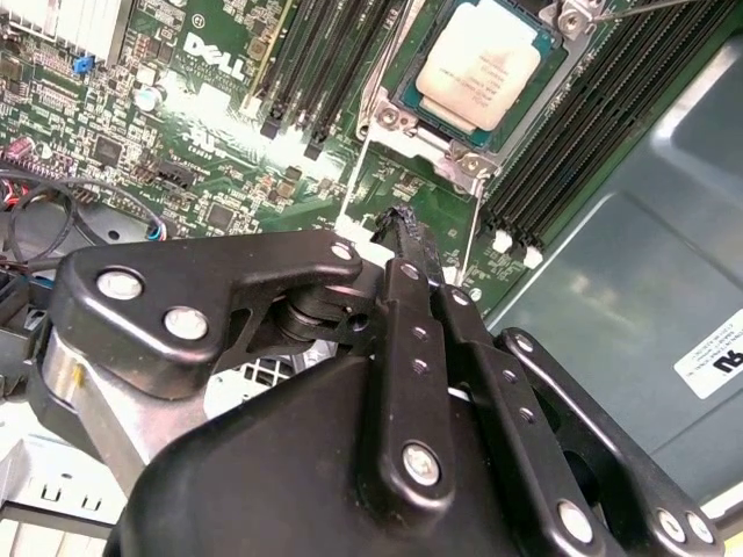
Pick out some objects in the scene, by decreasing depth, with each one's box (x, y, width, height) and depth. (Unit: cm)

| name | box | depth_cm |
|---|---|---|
| black cable | [63, 198, 47, 48] | 23.3 |
| black memory slot | [484, 24, 153, 192] | 23.0 |
| black cable | [27, 258, 36, 15] | 22.7 |
| black cable | [58, 178, 109, 56] | 22.2 |
| black cable | [8, 181, 69, 82] | 22.0 |
| black memory slot | [507, 12, 173, 217] | 21.6 |
| green motherboard | [0, 0, 741, 313] | 21.0 |
| black memory slot | [305, 0, 91, 158] | 20.8 |
| black memory slot | [528, 2, 207, 234] | 19.5 |
| black memory slot | [258, 0, 64, 96] | 19.3 |
| black memory slot | [297, 0, 70, 114] | 19.1 |

